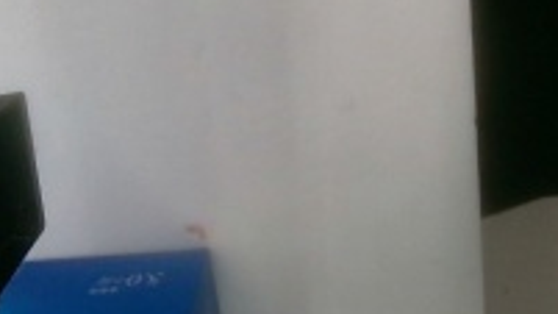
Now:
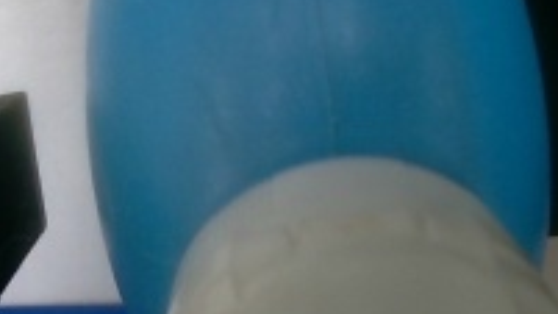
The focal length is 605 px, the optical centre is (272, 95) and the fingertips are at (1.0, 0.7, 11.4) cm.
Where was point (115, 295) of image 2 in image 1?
[148, 245]
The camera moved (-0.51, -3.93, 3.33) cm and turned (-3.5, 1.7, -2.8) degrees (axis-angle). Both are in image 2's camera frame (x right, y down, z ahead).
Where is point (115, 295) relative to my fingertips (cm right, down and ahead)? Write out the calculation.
Match in image 1: (148, 245)
Lens distortion: small
Without the rotation = (148, 245) rotated by (3.5, -1.7, 2.8) degrees = (125, 201)
Parallax in y = 201 - 295 = -94 px
Pixels from centre = 201 - 95 = 106 px
Depth = (focal length * move down - pixels from centre * move ahead) / parallax = (605 * (-3.93) - 106 * 3.33) / (-94) = (-2377.65 - 352.98) / (-94) = -2730.63 / (-94) = 29.0 cm
Right of the camera = (x - centre x) * depth / focal length = (115 - 272) * 29.0 / 605 = -7.5 cm
Down from the camera = (y - centre y) * depth / focal length = (295 - 95) * 29.0 / 605 = 9.6 cm
Offset = (right, down, depth) - fingertips = (-7.5, 9.6, 29.0) - (1.0, 0.7, 11.4) = (-8.5, 8.9, 17.6) cm
Would the fingertips close on that exact spot? no
